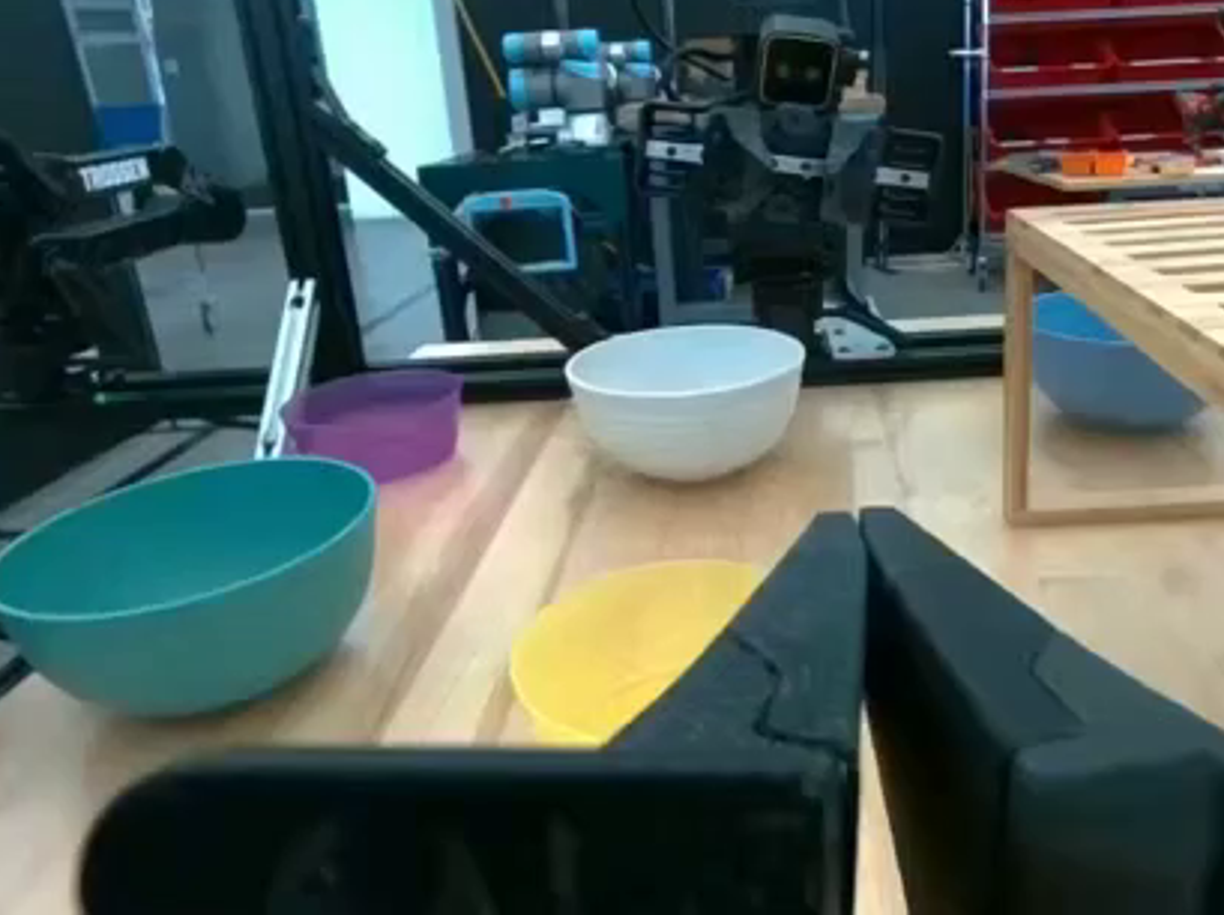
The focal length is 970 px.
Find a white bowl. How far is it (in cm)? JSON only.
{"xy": [701, 411], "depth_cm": 55.3}
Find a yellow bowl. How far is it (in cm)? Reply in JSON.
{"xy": [614, 641], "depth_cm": 39.5}
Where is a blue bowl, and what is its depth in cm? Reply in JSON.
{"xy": [142, 644], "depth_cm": 34.5}
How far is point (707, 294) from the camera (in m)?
3.037
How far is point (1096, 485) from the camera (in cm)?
56.5
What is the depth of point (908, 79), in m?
4.477
